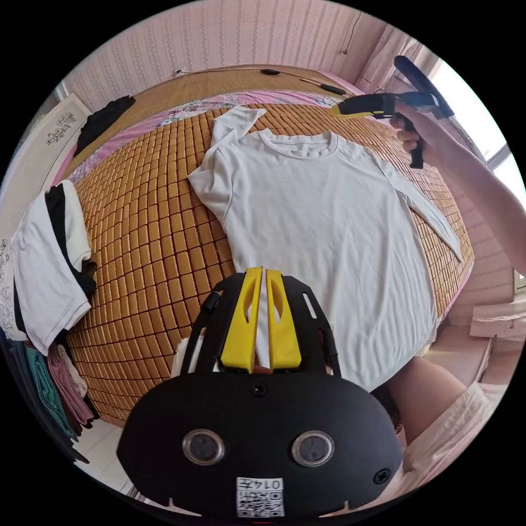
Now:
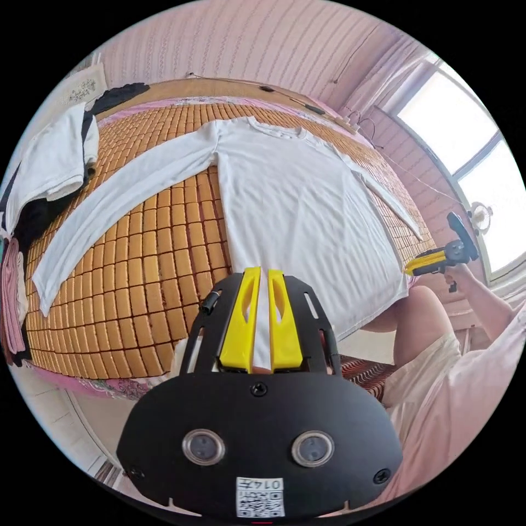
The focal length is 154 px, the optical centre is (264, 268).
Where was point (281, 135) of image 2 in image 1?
[308, 152]
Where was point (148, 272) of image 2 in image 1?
hidden
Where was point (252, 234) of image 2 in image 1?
hidden
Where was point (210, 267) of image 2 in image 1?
hidden
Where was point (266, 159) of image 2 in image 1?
[292, 215]
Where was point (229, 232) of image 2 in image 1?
[258, 350]
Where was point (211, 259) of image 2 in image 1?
hidden
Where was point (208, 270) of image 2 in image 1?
hidden
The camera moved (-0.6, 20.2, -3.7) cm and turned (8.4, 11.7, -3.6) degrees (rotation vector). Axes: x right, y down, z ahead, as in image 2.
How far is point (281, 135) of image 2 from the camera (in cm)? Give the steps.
In image 1: (308, 152)
Lens distortion: too large to triangulate
Depth by eye ≈ 37.3 cm
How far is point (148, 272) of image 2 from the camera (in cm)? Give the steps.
In image 1: hidden, so can't triangulate
Depth by eye ≈ 17.1 cm
